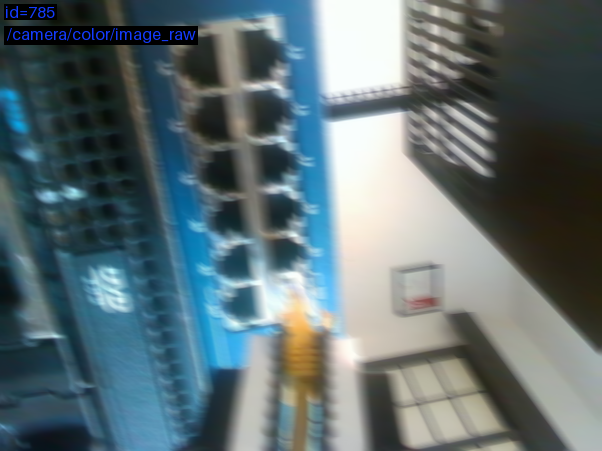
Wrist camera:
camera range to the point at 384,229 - 4.24 m
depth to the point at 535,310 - 4.29 m
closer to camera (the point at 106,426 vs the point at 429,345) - The point at 106,426
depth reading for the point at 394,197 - 4.10 m
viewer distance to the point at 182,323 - 0.16 m
